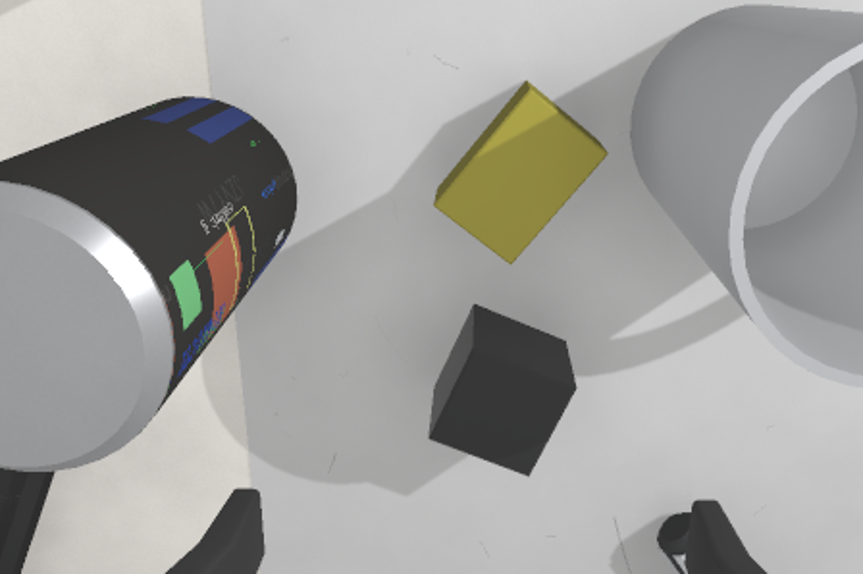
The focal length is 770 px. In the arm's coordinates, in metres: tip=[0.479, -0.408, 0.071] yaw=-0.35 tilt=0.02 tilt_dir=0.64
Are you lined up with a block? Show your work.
Block: pixel (501, 391)
Where the gripper would land: (477, 357)
Error right in the picture ≈ 0.009 m
Error up in the picture ≈ -0.013 m
Picture right, in the arm's axes = (cos(yaw), sin(yaw)) = (cos(-0.35), sin(-0.35)) = (0.939, -0.343)
Picture up, in the arm's axes = (-sin(yaw), cos(yaw)) = (0.343, 0.939)
Move = error right × picture right + error up × picture up = 0.009 × (0.939, -0.343) + (-0.013) × (0.343, 0.939) = (0.004, -0.015) m
Target = tip + move = (0.479, -0.408) + (0.004, -0.015) = (0.483, -0.423) m
Length of the move = √(0.004² + (-0.015)²) = 0.016 m
Lined up (within 0.02 m)? 0.016 < 0.02, so yes
